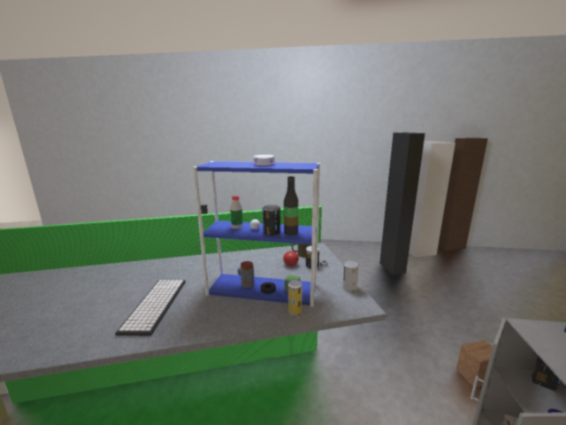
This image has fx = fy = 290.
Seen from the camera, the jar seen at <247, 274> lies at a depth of 1.26 meters.
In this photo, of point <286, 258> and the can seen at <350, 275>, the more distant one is point <286, 258>.
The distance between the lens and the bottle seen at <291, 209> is 1.12 meters.
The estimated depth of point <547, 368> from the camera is 1.45 meters.
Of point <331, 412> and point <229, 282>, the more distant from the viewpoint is point <331, 412>.
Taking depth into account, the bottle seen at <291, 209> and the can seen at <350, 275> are 0.41 meters apart.
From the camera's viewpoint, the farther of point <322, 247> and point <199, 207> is point <322, 247>.
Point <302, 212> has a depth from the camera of 1.80 meters.
